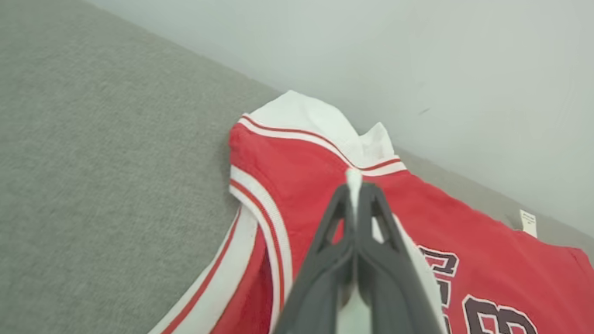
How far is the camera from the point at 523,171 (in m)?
0.64

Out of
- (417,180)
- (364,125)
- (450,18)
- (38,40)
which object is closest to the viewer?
(38,40)

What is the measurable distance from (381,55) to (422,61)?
0.202 feet

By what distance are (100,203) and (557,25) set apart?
586mm

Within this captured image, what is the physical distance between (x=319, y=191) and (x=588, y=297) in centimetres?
33.1

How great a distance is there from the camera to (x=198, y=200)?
24.0 cm

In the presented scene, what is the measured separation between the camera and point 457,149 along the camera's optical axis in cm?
61.3

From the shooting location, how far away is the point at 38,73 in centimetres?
26.7

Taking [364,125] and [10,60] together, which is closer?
[10,60]

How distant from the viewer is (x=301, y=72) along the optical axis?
0.55 metres

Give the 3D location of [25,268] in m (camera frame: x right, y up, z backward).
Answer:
(-0.118, -0.045, -0.176)

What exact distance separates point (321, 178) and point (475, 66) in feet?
1.25

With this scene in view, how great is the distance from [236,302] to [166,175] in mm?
94

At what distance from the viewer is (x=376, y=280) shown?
0.238 ft

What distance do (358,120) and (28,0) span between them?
0.41 m

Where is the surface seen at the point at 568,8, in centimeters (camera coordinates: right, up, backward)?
(37.2, 22.1, -47.2)

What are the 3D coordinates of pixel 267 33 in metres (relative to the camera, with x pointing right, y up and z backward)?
(-0.036, 0.177, -0.516)

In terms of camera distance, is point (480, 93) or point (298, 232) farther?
point (480, 93)

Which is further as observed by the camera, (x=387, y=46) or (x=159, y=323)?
(x=387, y=46)

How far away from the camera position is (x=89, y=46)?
1.031 ft

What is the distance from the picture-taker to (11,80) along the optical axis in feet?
0.83

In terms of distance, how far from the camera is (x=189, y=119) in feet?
0.96

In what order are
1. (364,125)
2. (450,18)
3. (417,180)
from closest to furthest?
1. (417,180)
2. (450,18)
3. (364,125)
